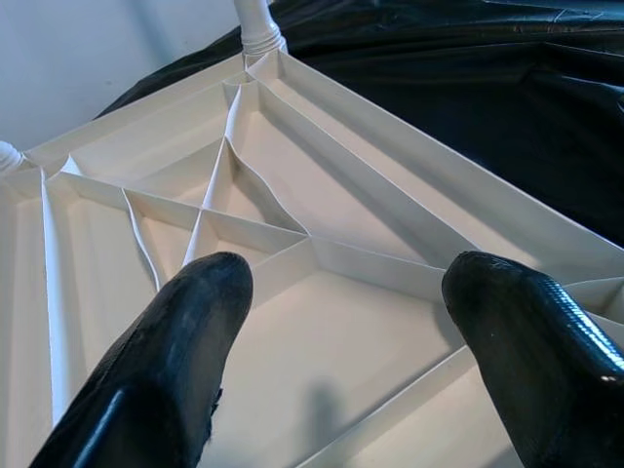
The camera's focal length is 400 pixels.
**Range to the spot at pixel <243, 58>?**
15.2 inches

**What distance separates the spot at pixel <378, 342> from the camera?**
7.0 inches

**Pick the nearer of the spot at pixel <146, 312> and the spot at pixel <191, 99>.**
the spot at pixel <146, 312>

